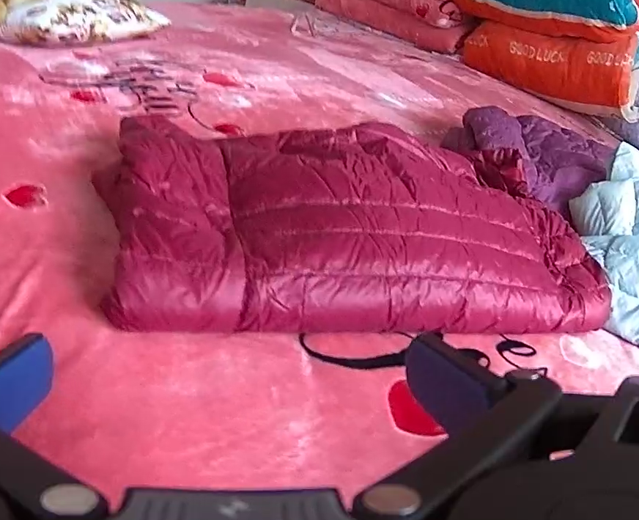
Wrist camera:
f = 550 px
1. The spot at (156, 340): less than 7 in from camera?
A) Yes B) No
B)
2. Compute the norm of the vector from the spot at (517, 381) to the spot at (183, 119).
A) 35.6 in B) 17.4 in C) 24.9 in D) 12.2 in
C)
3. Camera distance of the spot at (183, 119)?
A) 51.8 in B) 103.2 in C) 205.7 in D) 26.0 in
D)
